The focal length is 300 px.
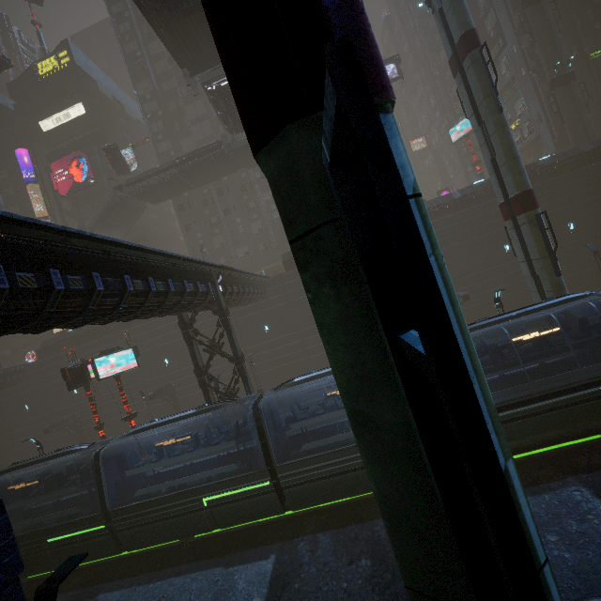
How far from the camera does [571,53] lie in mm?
36719

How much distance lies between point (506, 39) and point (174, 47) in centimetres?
4112

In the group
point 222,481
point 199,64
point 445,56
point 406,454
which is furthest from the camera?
point 445,56

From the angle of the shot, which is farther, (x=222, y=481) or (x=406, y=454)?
(x=222, y=481)

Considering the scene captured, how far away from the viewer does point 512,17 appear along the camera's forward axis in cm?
3638

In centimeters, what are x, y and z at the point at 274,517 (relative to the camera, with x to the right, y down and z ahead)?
(-123, 1034, 1429)

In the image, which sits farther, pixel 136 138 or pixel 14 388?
pixel 136 138

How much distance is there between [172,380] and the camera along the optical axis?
32.7m

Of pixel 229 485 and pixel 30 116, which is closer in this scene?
pixel 229 485

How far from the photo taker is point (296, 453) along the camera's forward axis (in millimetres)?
15039

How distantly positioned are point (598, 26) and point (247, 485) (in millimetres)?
59002

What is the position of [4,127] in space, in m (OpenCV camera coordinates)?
(-47.05, -27.51, 47.72)

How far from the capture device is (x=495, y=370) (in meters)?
11.9

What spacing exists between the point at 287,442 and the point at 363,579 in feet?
21.3

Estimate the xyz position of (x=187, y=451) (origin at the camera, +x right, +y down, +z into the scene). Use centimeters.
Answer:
(-527, 703, 1401)

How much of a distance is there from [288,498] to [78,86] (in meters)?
61.5

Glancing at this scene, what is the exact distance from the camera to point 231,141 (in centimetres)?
3081

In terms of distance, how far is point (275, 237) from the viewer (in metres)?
40.7

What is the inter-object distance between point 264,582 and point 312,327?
20877 millimetres

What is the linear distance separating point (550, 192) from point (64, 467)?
2195 inches

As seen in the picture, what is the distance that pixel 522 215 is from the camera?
52.7ft

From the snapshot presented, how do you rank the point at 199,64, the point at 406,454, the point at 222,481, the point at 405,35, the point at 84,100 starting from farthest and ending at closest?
the point at 405,35
the point at 84,100
the point at 199,64
the point at 222,481
the point at 406,454

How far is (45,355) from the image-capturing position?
35000 millimetres
